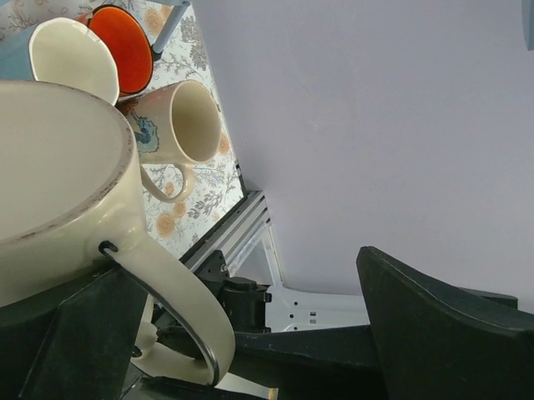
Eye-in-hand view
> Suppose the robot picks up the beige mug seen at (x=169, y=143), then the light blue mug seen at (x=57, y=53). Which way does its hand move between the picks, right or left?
left
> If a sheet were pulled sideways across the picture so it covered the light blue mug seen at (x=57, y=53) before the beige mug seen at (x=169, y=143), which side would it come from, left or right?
left
